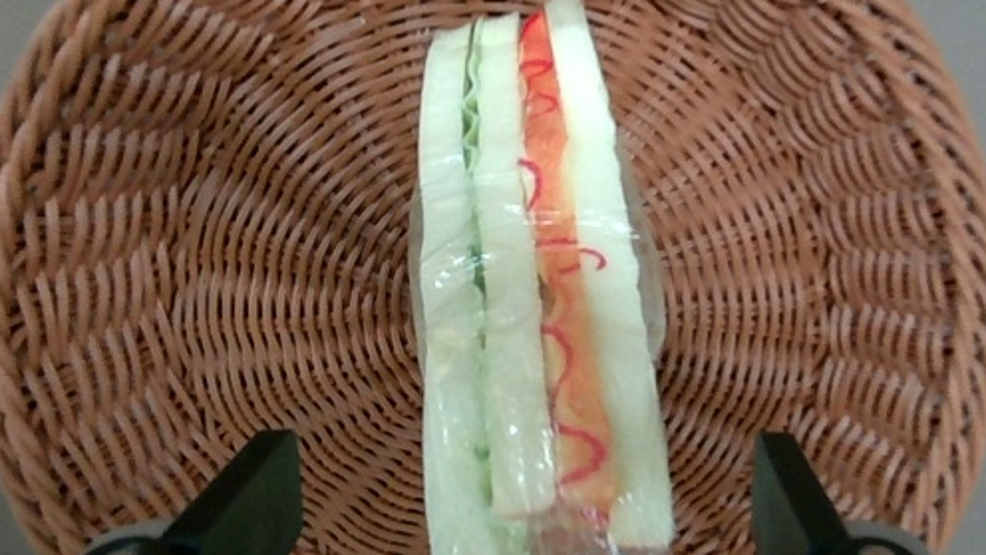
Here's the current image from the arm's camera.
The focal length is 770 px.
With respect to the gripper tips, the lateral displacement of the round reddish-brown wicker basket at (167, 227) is 12.5 centimeters to the left.
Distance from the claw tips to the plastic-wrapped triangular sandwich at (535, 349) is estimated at 2.2 centimeters.
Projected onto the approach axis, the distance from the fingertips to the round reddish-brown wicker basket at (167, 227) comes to 9.4 centimeters.
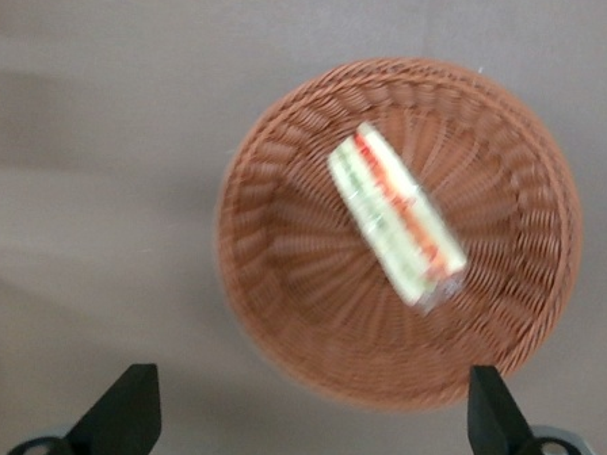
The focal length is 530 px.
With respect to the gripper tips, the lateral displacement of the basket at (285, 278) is 5.1 centimeters to the left.
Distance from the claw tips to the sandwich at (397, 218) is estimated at 21.4 centimeters.
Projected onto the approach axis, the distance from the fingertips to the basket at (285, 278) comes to 30.5 centimeters.
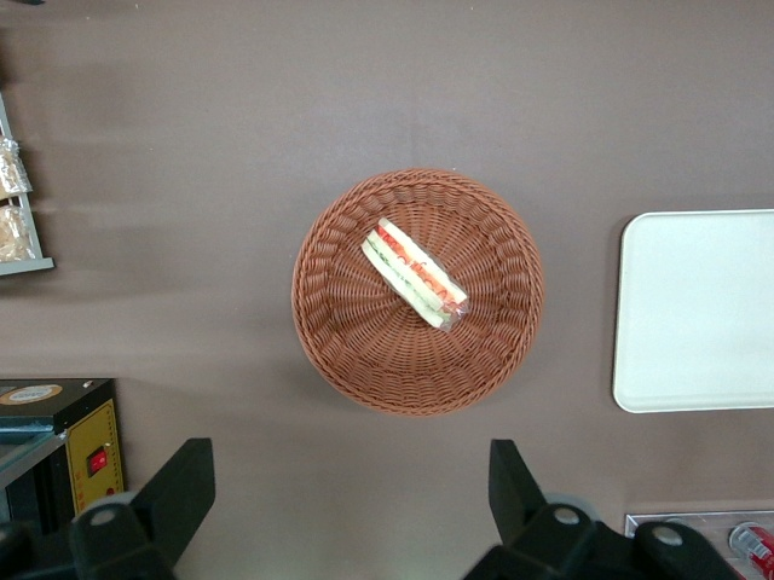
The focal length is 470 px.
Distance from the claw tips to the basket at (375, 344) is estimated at 43.3 centimeters.
